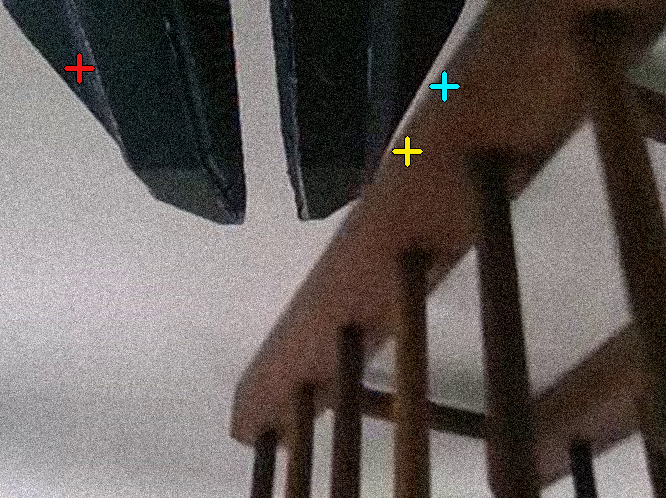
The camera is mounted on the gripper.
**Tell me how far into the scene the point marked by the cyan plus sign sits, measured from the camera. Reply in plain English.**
Roughly 17.9 cm.

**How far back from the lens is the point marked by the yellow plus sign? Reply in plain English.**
19.2 cm or so.

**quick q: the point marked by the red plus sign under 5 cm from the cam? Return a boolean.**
False

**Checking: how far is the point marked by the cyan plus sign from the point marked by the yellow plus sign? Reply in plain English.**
About 1.9 cm.

